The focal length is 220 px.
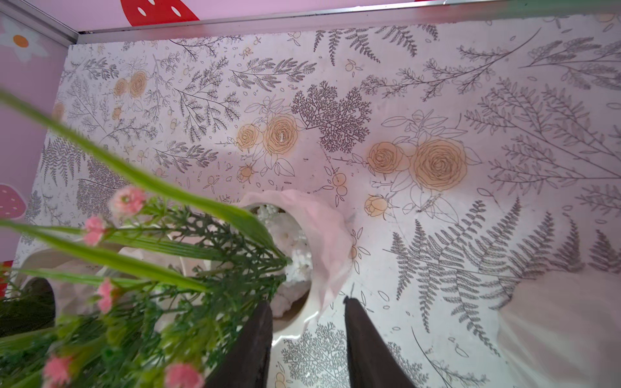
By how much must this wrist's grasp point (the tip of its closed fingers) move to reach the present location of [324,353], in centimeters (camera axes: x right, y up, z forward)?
(1.5, -8.1, 9.4)

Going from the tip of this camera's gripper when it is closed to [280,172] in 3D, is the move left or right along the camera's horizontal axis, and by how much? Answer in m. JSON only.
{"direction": "left", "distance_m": 0.027}

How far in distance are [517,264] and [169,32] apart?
471mm

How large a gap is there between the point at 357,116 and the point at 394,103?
0.032 metres

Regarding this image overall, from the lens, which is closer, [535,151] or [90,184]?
[535,151]

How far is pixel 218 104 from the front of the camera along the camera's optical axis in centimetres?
26.5

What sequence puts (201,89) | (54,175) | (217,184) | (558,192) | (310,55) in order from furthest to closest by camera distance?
(54,175), (201,89), (217,184), (310,55), (558,192)

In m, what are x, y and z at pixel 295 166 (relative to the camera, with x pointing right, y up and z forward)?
(-0.011, 0.022, 0.219)

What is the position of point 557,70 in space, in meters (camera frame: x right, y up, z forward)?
(0.180, 0.081, 0.156)

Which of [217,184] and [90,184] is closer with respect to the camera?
[217,184]

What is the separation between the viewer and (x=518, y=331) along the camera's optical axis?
0.465 ft

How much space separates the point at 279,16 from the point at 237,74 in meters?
0.078

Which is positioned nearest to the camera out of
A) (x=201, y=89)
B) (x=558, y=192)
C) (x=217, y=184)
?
(x=558, y=192)

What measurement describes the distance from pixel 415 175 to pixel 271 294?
141 millimetres

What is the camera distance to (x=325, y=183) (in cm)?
20.6

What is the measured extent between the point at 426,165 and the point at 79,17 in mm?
615

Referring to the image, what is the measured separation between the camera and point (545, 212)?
14.9cm

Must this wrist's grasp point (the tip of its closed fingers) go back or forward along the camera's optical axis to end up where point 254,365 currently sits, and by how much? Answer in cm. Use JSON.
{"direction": "back", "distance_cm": 2.7}

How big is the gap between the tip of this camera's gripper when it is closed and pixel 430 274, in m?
0.121

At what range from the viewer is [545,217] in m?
0.149

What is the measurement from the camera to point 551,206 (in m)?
0.148

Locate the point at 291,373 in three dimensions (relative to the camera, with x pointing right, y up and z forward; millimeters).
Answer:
(-13, -155, 197)

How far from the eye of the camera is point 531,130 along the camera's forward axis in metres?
0.157

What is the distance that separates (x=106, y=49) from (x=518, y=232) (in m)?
0.587

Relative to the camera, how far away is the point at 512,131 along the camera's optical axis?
16.1cm

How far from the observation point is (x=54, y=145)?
391 mm

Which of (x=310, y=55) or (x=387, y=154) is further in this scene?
(x=310, y=55)
